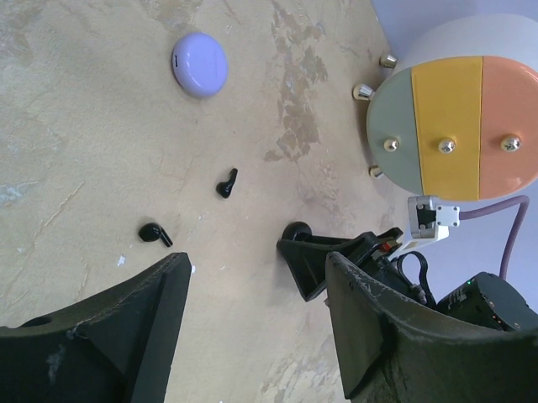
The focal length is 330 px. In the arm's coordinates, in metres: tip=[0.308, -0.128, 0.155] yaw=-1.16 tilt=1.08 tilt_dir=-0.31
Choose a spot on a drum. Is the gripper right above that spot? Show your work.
Drum: pixel (455, 109)
Where the gripper would land: (107, 225)
Gap right in the picture ≈ 0.377 m
Gap up in the picture ≈ 0.121 m
Picture right, in the arm's axes = (cos(yaw), sin(yaw)) = (cos(-1.16), sin(-1.16)) = (0.399, -0.917)
Picture up, in the arm's axes = (-sin(yaw), cos(yaw)) = (0.917, 0.399)
Move = gap right * picture right + gap up * picture up = 0.377 * (0.399, -0.917) + 0.121 * (0.917, 0.399) = (0.261, -0.297) m
New position = tip + move = (0.308, -0.128) + (0.261, -0.297) = (0.569, -0.425) m
Distance to move = sqrt(0.261^2 + (-0.297)^2) = 0.395 m
Lined up (within 0.02 m)? 0.395 >= 0.02, so no
